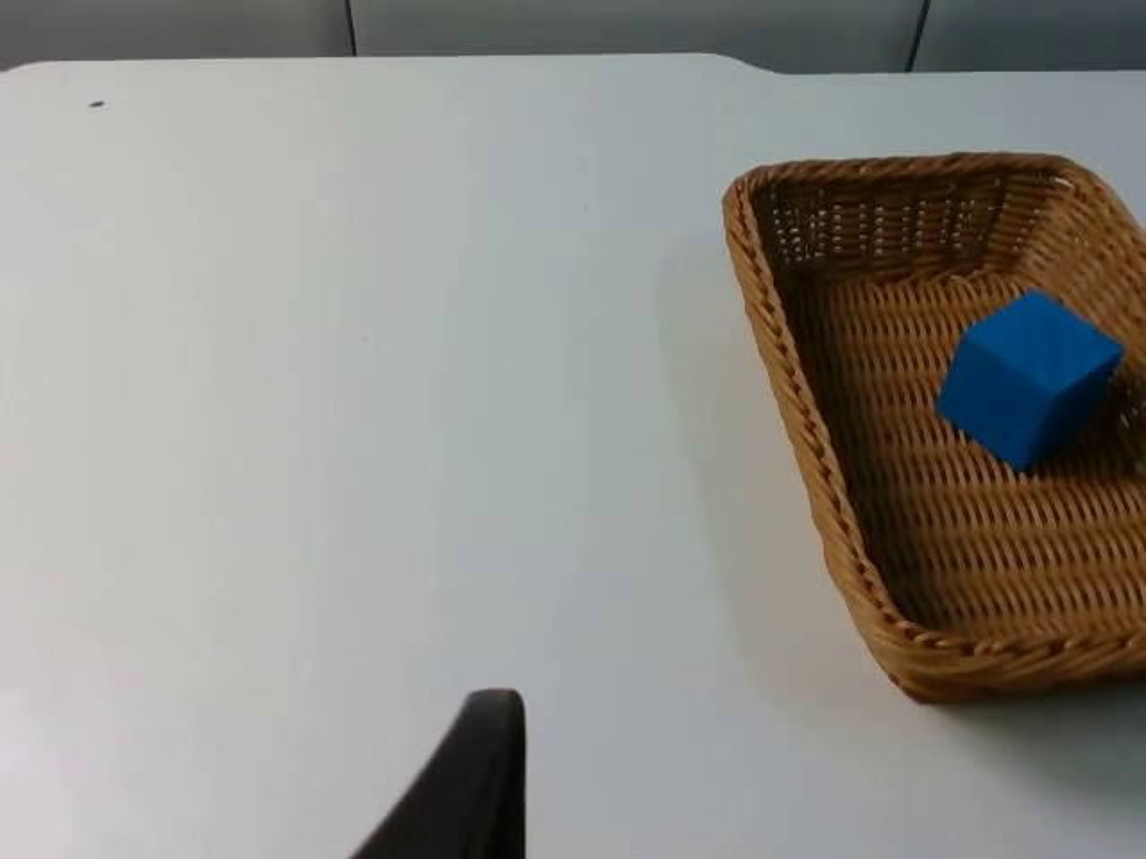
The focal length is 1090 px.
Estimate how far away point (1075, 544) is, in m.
0.474
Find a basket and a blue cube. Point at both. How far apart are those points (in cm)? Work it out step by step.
Basket: pixel (803, 416), depth ~ 45.1 cm
Blue cube: pixel (1028, 378), depth ~ 46.7 cm
Gap in the image plane ~ 9.9 cm
Depth gap = 46.7 - 45.1 = 1.6 cm
Straight-line distance = sqrt(gap in the image plane**2 + depth gap**2) = sqrt(9.9**2 + 1.6**2) = 10.0 cm
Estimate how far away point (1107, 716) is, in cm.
43.4
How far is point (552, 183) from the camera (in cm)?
65.9
